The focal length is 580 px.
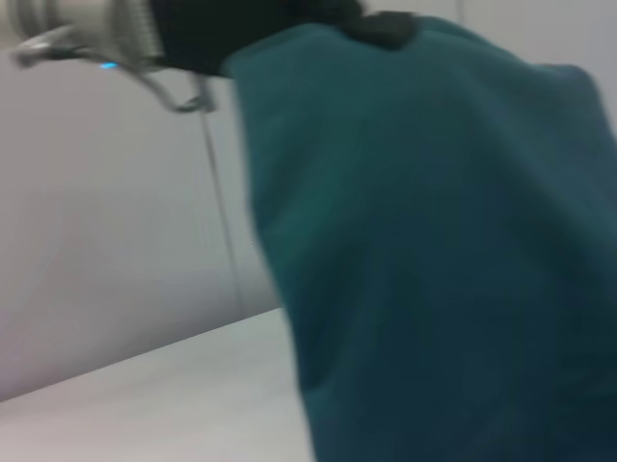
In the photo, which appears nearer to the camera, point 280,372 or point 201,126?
point 280,372

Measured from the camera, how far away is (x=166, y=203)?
0.733m

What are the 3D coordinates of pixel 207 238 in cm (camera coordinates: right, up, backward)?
(-13.8, -0.6, -75.7)

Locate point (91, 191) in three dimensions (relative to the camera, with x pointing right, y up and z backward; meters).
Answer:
(-0.265, 0.051, -0.699)

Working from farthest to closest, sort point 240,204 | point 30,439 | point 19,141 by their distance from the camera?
1. point 240,204
2. point 19,141
3. point 30,439

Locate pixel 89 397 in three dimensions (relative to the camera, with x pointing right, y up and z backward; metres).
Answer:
(-0.221, -0.162, -0.579)

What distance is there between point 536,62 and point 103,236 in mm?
685

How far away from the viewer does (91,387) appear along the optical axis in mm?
605

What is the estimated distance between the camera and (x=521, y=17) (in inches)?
35.00

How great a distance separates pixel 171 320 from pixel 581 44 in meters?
0.761

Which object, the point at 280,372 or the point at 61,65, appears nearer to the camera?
the point at 280,372

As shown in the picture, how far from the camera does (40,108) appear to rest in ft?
2.195

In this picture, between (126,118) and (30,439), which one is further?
(126,118)

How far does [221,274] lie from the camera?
76.8 centimetres

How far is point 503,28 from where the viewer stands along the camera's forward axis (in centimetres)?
87.9

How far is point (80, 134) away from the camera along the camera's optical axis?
2.257 feet

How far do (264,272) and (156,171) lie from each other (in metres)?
0.194

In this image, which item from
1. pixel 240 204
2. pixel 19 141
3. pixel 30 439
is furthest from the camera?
pixel 240 204

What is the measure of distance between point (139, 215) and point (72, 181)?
84 millimetres

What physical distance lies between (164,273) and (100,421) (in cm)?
24.9

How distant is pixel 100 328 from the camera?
71.5 centimetres

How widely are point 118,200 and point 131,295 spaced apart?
4.70 inches

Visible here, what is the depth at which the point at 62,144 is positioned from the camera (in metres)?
0.682
